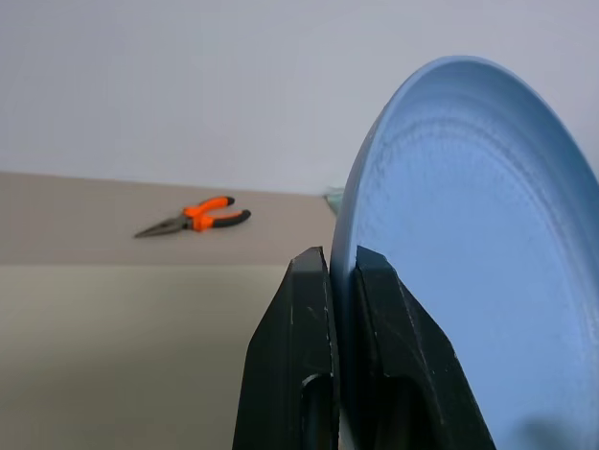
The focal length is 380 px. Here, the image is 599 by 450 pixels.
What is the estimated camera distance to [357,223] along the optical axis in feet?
0.281

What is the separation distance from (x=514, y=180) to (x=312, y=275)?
155mm

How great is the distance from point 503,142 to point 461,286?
8.0 cm

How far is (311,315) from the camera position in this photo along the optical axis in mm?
67

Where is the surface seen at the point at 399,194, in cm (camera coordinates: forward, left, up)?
(13.4, -3.5, 1.1)

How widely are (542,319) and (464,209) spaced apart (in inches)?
2.92

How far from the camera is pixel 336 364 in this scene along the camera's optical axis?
61 mm

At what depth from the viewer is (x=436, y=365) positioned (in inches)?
2.44

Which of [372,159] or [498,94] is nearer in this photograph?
[372,159]

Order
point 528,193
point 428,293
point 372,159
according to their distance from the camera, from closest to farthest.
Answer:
point 372,159 → point 428,293 → point 528,193

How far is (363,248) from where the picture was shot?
86 mm

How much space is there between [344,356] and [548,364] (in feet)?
0.500

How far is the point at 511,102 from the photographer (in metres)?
0.174

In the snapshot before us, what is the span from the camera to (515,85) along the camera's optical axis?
6.67 inches

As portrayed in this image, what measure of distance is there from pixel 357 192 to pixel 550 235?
0.529 feet

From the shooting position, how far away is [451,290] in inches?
5.66

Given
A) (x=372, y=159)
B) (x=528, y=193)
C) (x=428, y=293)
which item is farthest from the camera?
(x=528, y=193)

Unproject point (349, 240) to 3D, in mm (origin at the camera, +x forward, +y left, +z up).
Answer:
(83, -11, -3)

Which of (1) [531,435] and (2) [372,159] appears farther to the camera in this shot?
(1) [531,435]

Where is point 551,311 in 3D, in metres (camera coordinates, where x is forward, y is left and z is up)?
(0.186, -0.126, -0.043)

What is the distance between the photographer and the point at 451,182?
15.6 cm

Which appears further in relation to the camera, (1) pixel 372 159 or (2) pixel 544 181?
(2) pixel 544 181

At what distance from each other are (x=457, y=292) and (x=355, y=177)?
81mm
